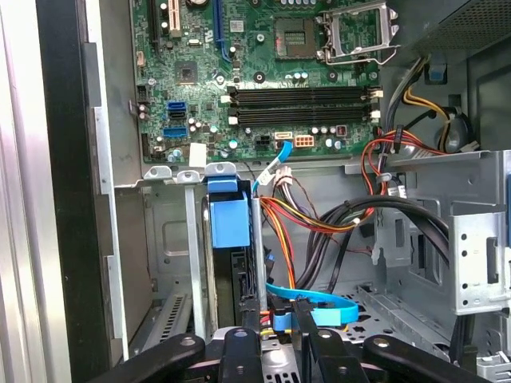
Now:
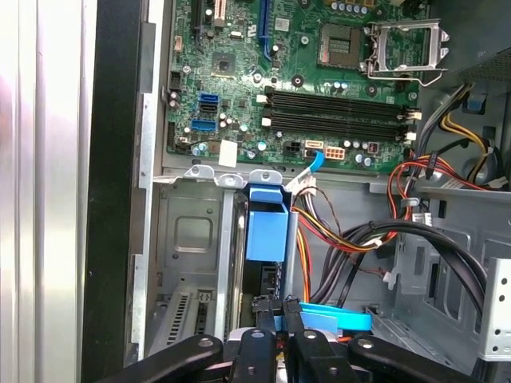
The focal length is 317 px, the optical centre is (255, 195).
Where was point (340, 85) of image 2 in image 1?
[300, 76]
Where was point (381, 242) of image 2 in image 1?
[359, 220]
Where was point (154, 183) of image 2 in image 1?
[117, 189]
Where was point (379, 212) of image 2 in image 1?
[358, 192]
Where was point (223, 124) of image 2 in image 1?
[193, 129]
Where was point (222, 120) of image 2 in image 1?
[191, 125]
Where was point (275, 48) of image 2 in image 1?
[232, 49]
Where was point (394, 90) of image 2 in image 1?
[354, 73]
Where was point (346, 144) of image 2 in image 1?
[314, 130]
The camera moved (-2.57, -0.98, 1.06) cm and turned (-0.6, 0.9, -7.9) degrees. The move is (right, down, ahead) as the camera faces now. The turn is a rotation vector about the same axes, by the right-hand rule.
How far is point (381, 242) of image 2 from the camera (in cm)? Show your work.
Match in image 1: (359, 220)
Lens distortion: small
Without the rotation = (359, 220) rotated by (0.6, -0.9, 7.9) degrees = (349, 230)
Disparity in x = 349 − 381 = -32 px
Pixels from centre = 349 − 255 = 94 px
Depth = (focal length × move right − pixels from centre × move ahead) / disparity = (317 × (-2.57) − 94 × 1.06) / (-32) = (-814.69 − 99.64) / (-32) = -914.33 / (-32) = 28.6 cm
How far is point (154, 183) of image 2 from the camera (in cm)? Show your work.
Match in image 1: (117, 189)
Lens distortion: small
Without the rotation = (117, 189) rotated by (0.6, -0.9, 7.9) degrees = (113, 166)
Disparity in x = 113 − 154 = -41 px
Pixels from centre = 113 − 255 = -142 px
Depth = (focal length × move right − pixels from centre × move ahead) / disparity = (317 × (-2.57) − (-142) × 1.06) / (-41) = (-814.69 − (-150.52)) / (-41) = -664.17 / (-41) = 16.2 cm
